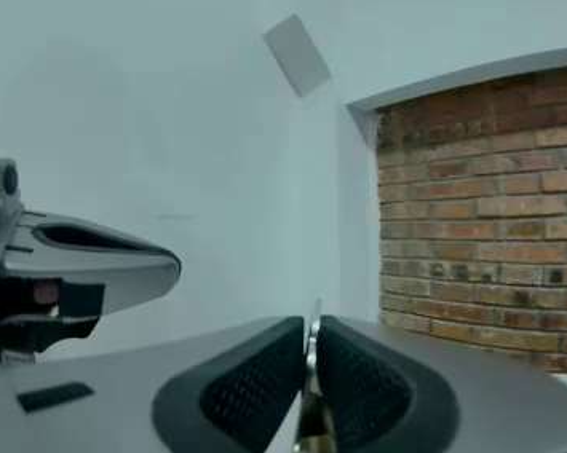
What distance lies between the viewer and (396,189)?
70.4 centimetres

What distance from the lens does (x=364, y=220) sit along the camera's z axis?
0.725 metres

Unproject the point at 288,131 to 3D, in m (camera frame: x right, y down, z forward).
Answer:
(0.012, -0.295, 0.713)

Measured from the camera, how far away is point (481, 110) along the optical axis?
0.494 m

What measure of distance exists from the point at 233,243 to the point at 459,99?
75.3 centimetres

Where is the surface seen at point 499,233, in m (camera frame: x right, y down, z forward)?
(0.556, 0.033, 0.490)

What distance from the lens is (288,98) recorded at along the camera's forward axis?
712 millimetres

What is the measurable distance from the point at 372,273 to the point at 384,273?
37 millimetres

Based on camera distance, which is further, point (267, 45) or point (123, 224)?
point (267, 45)

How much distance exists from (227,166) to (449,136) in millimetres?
629

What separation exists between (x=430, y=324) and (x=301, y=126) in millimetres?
737

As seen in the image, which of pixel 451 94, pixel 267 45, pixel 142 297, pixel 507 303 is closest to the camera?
pixel 142 297

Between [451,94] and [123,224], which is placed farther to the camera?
[451,94]

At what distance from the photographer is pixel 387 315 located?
73.6 centimetres

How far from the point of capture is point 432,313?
627 mm

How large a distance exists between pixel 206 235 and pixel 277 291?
266mm

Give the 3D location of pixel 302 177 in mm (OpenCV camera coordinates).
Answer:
(58, -149, 725)

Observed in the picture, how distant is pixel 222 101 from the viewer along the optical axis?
1.850ft

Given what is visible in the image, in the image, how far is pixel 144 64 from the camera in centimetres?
42.8

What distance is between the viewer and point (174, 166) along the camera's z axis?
0.497 metres

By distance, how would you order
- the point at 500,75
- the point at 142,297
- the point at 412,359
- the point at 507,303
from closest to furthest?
the point at 412,359
the point at 142,297
the point at 500,75
the point at 507,303

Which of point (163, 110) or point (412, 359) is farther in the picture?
point (163, 110)

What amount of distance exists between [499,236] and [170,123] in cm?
85.3
